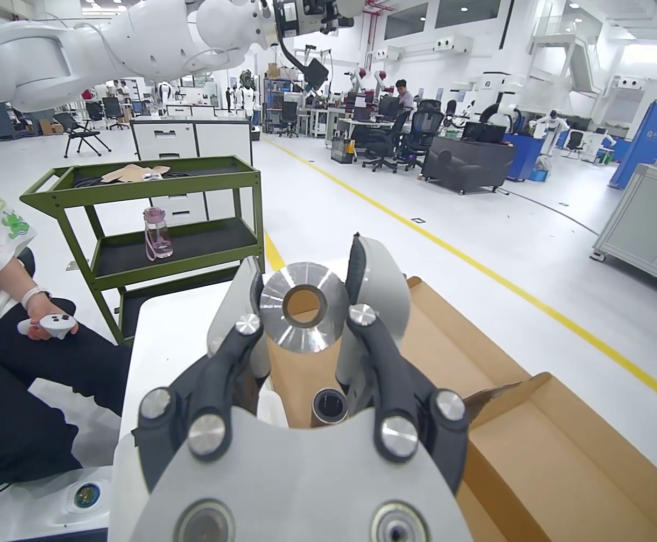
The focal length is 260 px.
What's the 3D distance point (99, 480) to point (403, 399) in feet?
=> roughly 2.5 feet
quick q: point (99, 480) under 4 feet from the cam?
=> yes
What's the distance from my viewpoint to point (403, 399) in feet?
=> roughly 0.2 feet
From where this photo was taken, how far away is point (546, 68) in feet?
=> roughly 13.0 feet
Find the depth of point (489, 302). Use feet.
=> roughly 5.2 feet
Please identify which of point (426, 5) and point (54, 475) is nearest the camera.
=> point (54, 475)
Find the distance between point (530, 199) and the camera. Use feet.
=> roughly 10.7 feet
